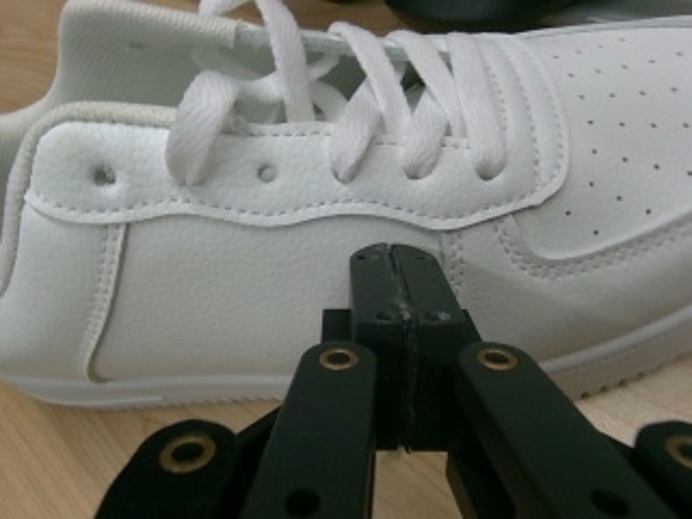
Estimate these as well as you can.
depth to pixel (96, 241) ... 4.1 inches
pixel (154, 143) camera distance ... 3.8 inches
pixel (85, 360) observed depth ... 5.1 inches
depth of pixel (102, 50) ... 5.9 inches
d(pixel (96, 241), pixel (658, 260)) ... 4.8 inches
farther from viewpoint pixel (563, 50) vs pixel (658, 260) ... Pixel (563, 50)
pixel (271, 187) depth ... 4.0 inches
